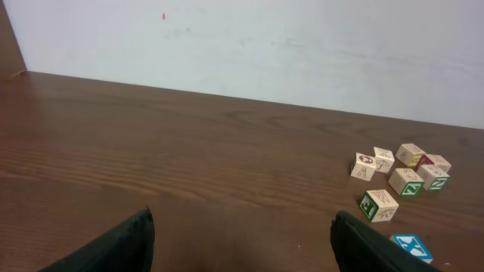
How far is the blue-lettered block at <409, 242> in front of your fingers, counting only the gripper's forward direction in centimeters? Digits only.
11.5

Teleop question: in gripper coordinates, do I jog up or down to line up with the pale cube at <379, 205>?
down

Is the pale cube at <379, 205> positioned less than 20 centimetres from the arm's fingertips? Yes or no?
no

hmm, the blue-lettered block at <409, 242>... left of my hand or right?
right

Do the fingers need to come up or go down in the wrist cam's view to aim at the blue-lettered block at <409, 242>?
down

